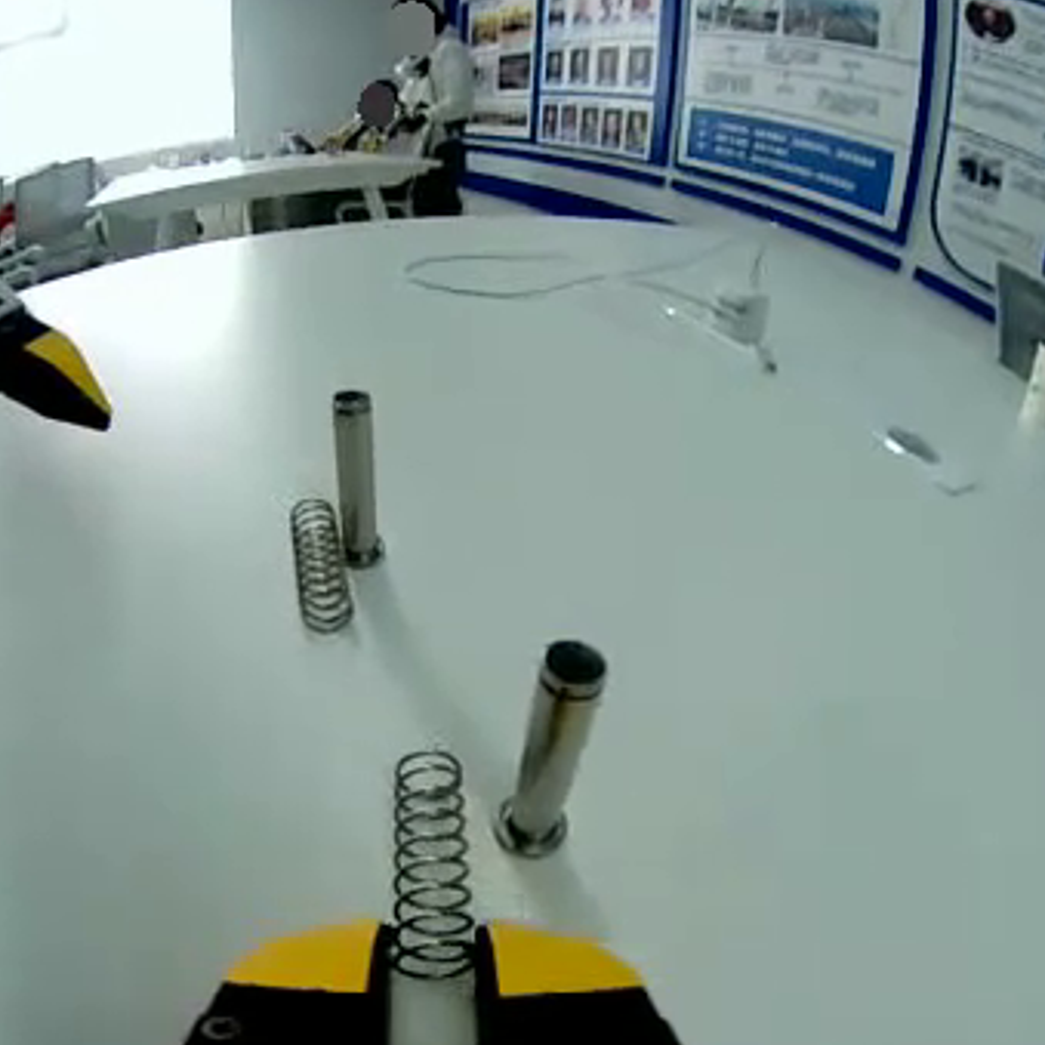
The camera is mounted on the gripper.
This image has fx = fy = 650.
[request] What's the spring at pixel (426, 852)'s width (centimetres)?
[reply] 1.7 cm
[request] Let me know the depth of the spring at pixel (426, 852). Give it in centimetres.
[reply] 14.2 cm
